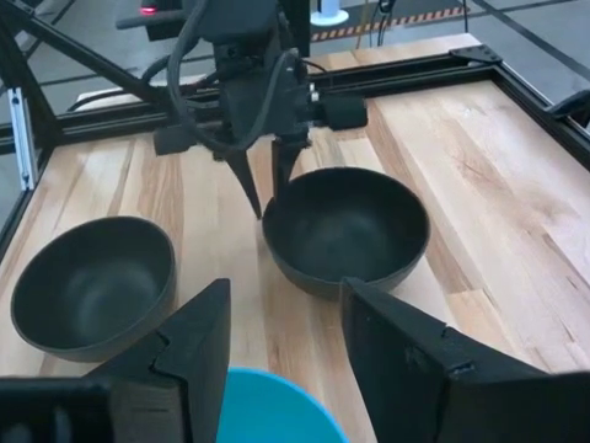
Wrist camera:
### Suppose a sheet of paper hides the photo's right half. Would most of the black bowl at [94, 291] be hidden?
No.

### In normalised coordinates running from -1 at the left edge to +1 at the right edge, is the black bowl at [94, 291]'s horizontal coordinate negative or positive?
Negative.

